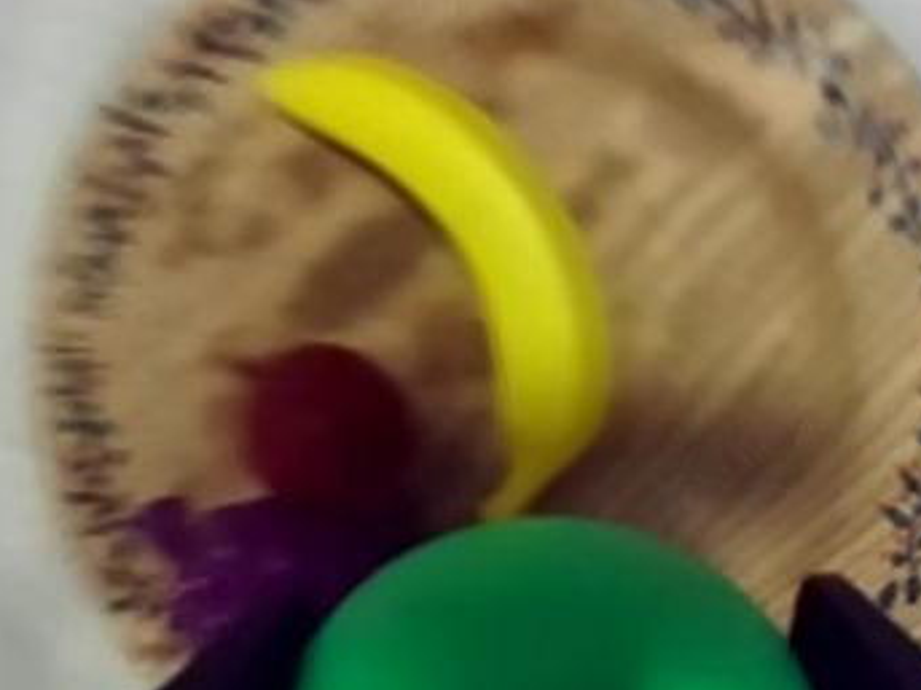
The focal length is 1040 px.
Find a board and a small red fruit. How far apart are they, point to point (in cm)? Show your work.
Board: at (782, 288), depth ≈ 31.3 cm
Small red fruit: at (328, 420), depth ≈ 29.6 cm
Gap in the image plane ≈ 14.1 cm
Depth gap = 31.3 - 29.6 = 1.7 cm
Straight-line distance = √(gap in the image plane² + depth gap²) = √(14.1² + 1.7²) = 14.2 cm
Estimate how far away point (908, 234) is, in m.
0.299
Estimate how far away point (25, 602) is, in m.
0.366
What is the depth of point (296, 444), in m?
0.297
